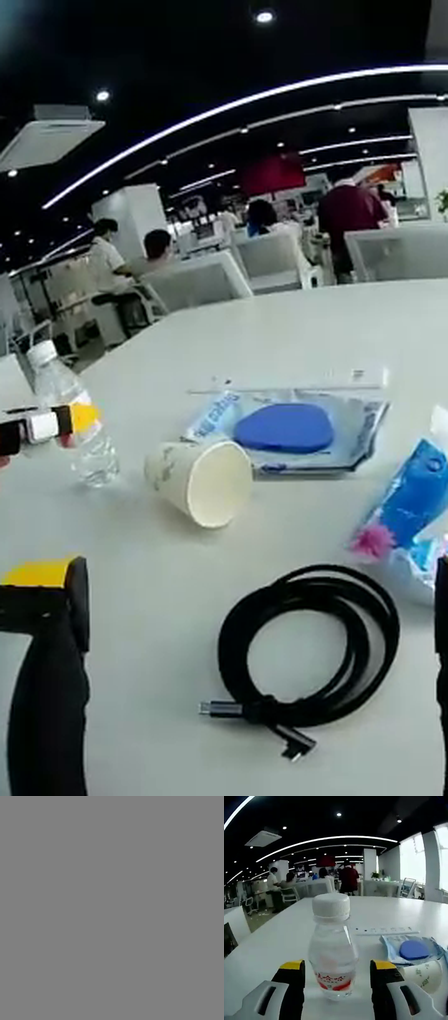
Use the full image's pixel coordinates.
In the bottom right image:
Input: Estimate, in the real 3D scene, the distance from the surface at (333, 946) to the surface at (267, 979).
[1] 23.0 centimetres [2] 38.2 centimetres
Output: 1
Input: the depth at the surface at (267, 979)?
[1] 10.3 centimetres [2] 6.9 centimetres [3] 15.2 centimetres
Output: 3
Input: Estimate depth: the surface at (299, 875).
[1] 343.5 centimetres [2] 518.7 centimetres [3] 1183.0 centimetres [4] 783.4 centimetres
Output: 1
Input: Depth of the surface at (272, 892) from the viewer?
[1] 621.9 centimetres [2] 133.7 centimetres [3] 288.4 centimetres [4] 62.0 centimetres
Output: 3
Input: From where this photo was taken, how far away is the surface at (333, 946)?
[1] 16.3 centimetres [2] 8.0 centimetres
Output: 2
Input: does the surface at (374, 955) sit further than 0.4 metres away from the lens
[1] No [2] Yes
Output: 1
